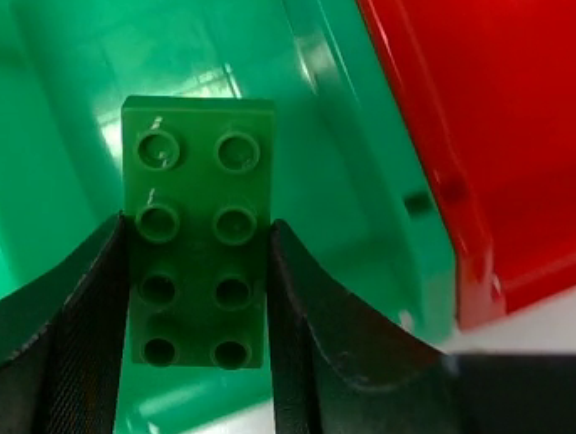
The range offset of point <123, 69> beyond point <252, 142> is 111mm.
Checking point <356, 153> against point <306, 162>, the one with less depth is point <356, 153>.
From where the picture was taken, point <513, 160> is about 249mm away.
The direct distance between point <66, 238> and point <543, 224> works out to 158mm.
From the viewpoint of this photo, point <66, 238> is 212mm away.
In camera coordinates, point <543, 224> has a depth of 228mm.
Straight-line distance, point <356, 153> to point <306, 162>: 43mm.
